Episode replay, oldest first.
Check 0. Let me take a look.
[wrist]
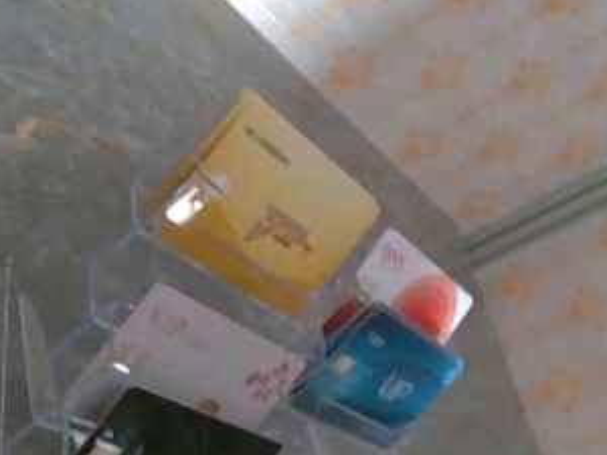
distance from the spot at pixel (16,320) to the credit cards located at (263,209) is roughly 10.1 cm
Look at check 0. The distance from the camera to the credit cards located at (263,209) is 29.0 cm.
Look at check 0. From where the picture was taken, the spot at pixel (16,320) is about 29.0 cm away.
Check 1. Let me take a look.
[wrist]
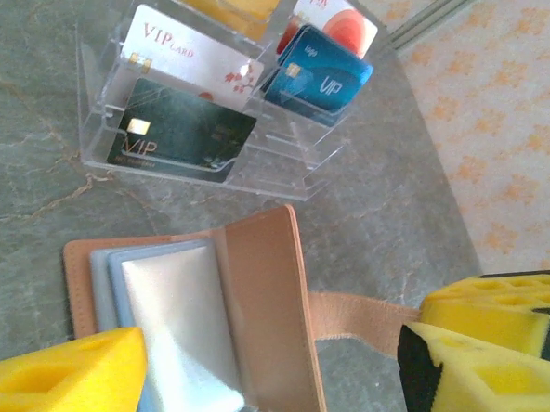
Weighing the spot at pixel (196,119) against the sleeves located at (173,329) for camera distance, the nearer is the sleeves located at (173,329).
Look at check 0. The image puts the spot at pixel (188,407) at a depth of 26.8 cm.
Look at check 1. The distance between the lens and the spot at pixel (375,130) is 52.9 cm.
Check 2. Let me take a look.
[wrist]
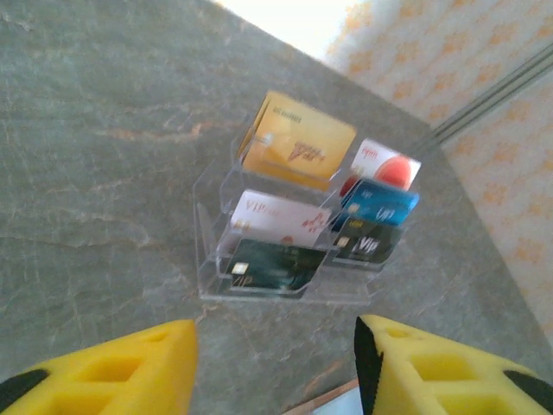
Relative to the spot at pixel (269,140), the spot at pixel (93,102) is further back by 4.0 cm.
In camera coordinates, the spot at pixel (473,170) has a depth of 80.5 cm.
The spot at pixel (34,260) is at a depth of 20.4 cm.
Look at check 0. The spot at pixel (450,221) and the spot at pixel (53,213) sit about 67.4 cm from each other.
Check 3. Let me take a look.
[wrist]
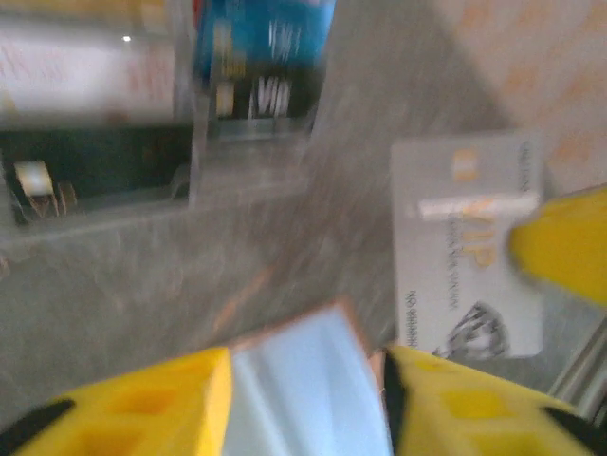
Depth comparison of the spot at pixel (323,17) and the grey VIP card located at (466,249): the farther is the spot at pixel (323,17).
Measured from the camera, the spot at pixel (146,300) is 19.4 cm away.
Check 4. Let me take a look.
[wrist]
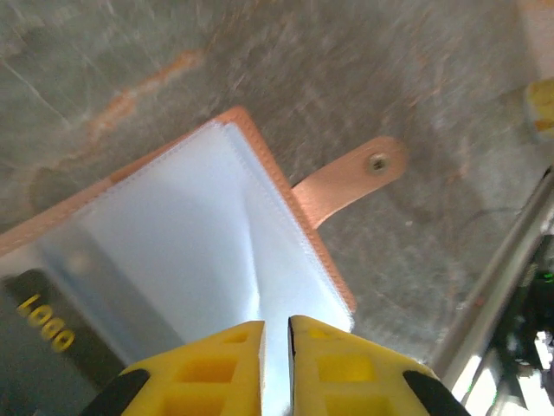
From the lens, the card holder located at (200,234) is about 11.3 cm away.
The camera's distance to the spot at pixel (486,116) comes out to 31.7 cm.
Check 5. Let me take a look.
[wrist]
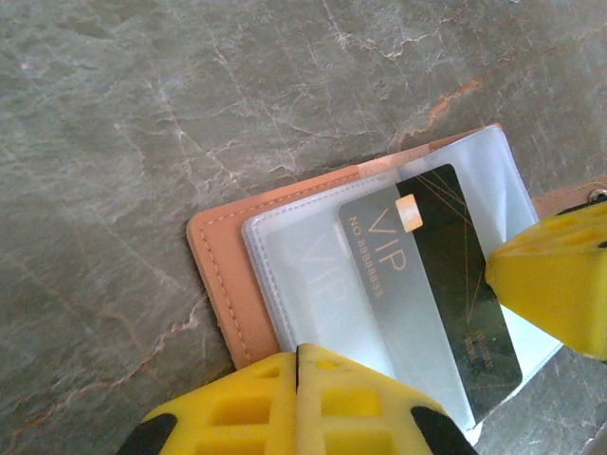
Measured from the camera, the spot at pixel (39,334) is 7.3 cm away.
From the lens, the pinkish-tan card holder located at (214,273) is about 9.2 cm away.
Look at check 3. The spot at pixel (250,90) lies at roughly 22.1 cm from the camera.
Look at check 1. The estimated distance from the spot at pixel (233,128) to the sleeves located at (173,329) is 13.0 cm.
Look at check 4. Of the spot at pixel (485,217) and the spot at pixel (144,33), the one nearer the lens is the spot at pixel (144,33).
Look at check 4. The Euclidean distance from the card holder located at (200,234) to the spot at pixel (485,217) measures 26.2 cm.
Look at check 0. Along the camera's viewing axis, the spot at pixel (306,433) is 33.7 cm out.
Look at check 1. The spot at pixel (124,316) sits 16.9 cm from the camera.
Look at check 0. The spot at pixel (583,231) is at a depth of 95.3 cm.
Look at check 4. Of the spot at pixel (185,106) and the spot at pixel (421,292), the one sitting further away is the spot at pixel (421,292).
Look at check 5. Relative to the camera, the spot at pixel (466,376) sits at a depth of 12.3 cm.
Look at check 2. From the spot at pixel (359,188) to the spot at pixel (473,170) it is 65.5 cm.
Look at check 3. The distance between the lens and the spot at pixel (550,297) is 41.3 cm.
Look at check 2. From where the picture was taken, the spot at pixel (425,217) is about 55.7 cm away.
